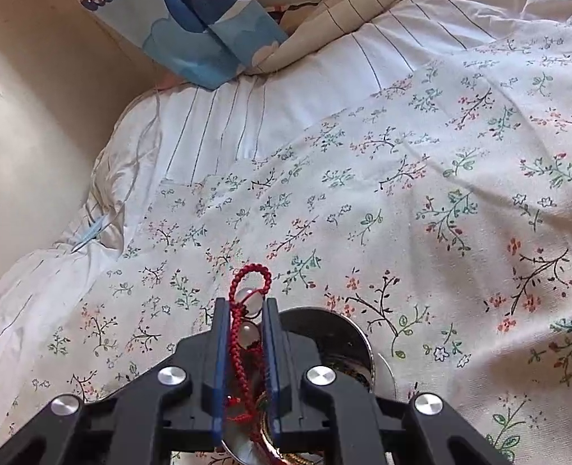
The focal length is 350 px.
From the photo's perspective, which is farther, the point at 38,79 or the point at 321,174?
the point at 38,79

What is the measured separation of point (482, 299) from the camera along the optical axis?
175 millimetres

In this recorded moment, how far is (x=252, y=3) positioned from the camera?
2.356ft

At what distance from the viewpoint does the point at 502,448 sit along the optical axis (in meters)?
0.113

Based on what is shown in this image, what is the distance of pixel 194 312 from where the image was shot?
14.24 inches

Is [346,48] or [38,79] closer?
[346,48]

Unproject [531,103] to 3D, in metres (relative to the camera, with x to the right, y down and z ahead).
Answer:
(0.208, -0.104, 0.219)

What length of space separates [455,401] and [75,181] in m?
0.950

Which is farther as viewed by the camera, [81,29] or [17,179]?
[81,29]

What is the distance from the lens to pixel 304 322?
0.667ft

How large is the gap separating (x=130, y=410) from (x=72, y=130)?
1009mm

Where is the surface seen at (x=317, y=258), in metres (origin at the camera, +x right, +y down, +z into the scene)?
(0.026, 0.021, 0.279)

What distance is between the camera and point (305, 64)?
2.237 feet

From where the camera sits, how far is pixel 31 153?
0.707 meters

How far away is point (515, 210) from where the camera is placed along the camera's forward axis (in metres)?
0.174

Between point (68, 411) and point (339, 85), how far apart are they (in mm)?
565

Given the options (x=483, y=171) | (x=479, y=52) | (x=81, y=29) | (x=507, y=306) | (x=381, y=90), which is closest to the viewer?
(x=507, y=306)

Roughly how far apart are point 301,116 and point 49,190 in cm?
66.4

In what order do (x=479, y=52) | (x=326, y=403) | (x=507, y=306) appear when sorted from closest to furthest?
(x=326, y=403), (x=507, y=306), (x=479, y=52)

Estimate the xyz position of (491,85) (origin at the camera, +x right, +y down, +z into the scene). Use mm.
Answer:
(202, -138, 268)

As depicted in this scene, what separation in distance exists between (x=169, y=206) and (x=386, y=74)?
1.372 feet

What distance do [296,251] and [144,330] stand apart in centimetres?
18.8

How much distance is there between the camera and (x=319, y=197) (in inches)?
13.40
